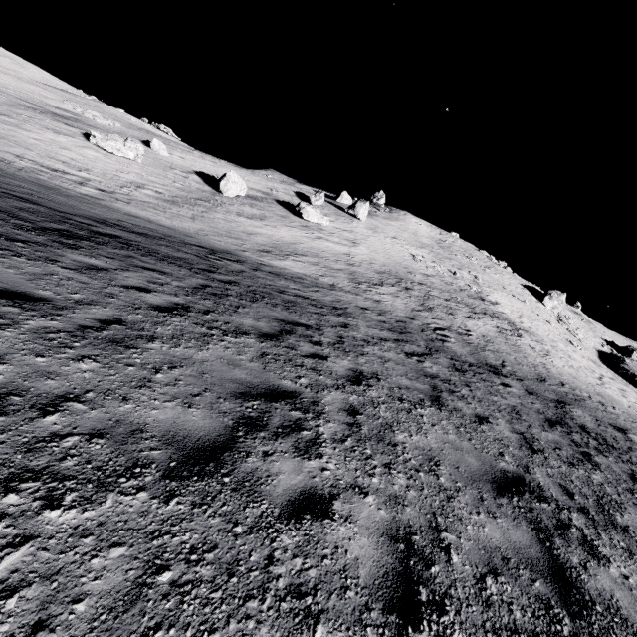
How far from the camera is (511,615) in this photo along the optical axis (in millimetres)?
2848

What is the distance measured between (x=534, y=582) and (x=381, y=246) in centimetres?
3401

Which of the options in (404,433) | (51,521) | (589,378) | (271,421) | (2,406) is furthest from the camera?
(589,378)

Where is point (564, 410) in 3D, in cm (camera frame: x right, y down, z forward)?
(874, 327, 1130)

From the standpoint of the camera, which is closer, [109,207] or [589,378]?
[109,207]

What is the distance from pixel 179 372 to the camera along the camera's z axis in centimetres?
443

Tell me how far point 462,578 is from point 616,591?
2.33 meters

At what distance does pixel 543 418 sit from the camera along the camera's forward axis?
9.47 metres

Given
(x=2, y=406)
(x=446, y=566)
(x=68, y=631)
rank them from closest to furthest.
(x=68, y=631) < (x=2, y=406) < (x=446, y=566)

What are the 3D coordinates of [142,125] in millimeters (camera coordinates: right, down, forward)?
(-23269, -25510, 42188)

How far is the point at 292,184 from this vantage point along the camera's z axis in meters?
61.0

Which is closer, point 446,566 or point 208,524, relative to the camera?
point 208,524

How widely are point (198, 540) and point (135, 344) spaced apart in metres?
3.16

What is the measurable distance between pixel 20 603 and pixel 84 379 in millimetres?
2261

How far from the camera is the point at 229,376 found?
484cm

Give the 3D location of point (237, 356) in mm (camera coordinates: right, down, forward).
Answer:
(-1422, 672, 5582)

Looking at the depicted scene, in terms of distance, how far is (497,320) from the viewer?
24.7 metres

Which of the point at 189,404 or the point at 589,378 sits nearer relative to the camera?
the point at 189,404

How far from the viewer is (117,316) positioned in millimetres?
5293

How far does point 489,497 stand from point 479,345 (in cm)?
1345

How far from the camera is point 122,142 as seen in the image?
24.8 m

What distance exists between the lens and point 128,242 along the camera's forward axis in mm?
10375

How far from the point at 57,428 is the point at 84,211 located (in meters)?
12.9
